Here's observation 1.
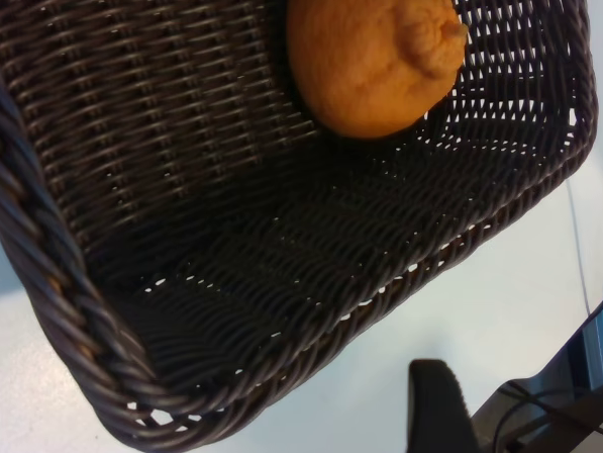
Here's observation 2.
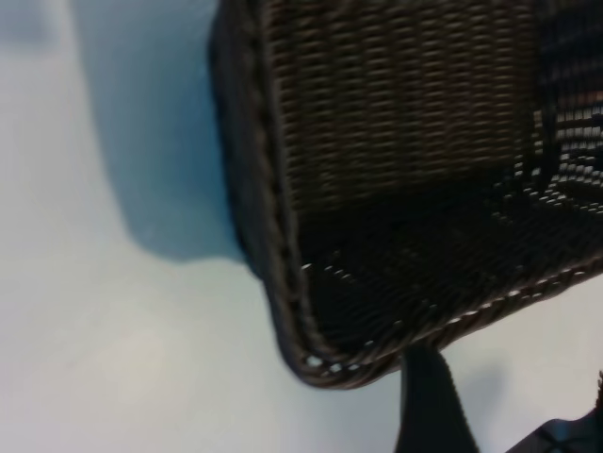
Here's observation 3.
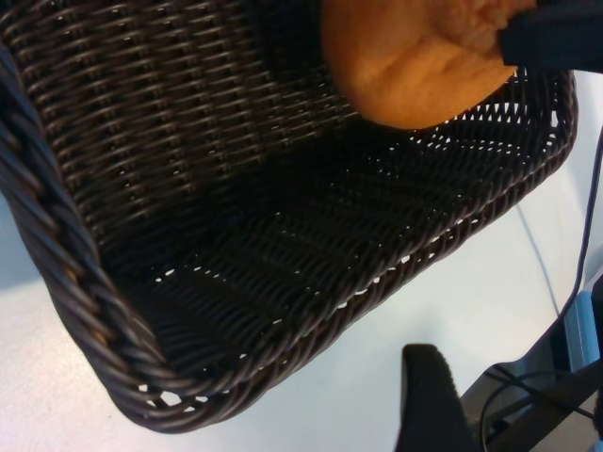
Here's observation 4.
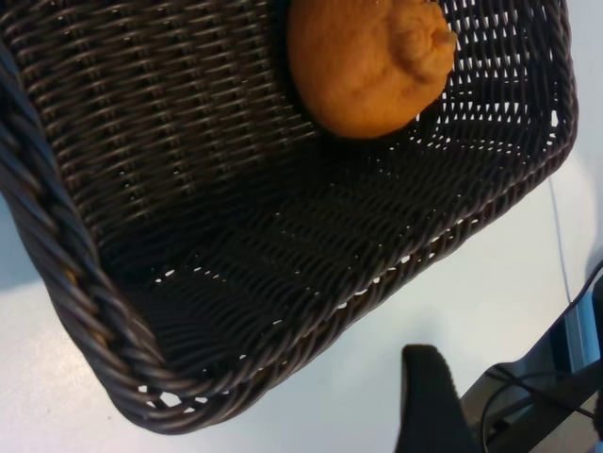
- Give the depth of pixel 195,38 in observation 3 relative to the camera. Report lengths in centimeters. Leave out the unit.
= 19.0
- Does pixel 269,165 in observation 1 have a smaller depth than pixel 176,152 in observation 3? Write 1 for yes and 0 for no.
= 0
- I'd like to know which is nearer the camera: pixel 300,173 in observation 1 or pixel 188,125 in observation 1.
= pixel 188,125 in observation 1
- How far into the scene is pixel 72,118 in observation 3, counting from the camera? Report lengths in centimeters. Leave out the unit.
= 16.6
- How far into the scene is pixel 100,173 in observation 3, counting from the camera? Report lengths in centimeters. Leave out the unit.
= 17.5
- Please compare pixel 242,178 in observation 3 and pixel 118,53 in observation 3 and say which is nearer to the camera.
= pixel 118,53 in observation 3
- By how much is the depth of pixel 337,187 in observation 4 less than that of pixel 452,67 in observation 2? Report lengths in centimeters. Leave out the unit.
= 3.8
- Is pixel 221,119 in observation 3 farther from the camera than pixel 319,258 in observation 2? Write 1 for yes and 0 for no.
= 0
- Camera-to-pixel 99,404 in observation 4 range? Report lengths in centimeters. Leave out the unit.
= 20.9
